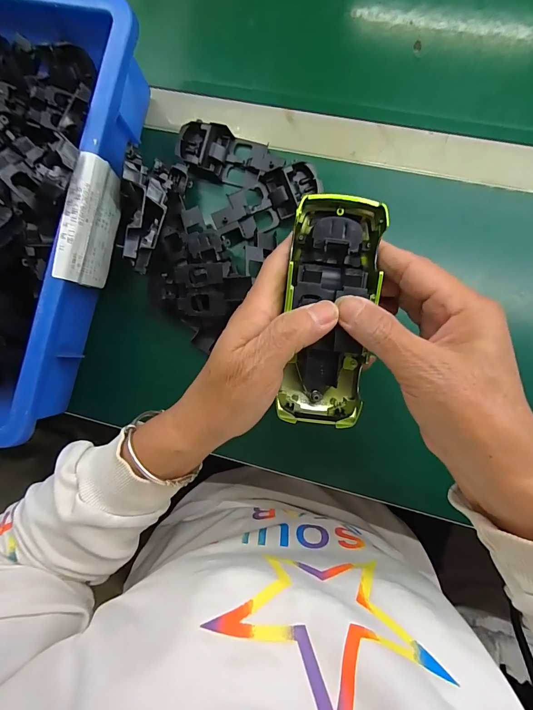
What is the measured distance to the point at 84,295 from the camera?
30.9cm

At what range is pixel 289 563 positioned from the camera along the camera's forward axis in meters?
0.24

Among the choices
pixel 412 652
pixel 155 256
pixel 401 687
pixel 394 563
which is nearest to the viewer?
pixel 401 687

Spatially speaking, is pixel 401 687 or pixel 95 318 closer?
pixel 401 687

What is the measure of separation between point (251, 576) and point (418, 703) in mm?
105

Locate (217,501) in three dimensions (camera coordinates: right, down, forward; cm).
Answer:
(-5.4, 16.0, 37.1)

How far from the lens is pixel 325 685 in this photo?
174 millimetres

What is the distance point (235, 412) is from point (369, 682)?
0.15 m

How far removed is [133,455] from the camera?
0.22 m

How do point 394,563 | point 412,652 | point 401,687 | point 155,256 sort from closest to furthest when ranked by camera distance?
point 401,687 < point 412,652 < point 394,563 < point 155,256

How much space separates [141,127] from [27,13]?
0.11 metres

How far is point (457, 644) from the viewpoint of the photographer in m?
0.20

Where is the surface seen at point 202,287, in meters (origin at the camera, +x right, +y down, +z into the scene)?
(-0.055, -0.058, 0.290)

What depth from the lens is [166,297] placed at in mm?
308

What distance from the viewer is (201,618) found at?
0.19 metres

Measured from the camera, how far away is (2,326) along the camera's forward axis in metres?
0.31

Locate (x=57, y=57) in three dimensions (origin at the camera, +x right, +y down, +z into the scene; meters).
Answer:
(-0.183, -0.260, 0.296)

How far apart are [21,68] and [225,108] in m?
0.19

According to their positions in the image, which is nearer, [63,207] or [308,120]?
[63,207]

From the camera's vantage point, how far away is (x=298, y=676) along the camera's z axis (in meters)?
0.17

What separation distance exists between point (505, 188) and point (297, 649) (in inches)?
15.16

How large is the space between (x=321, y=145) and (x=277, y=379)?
0.26 meters

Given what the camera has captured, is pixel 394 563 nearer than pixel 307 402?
No
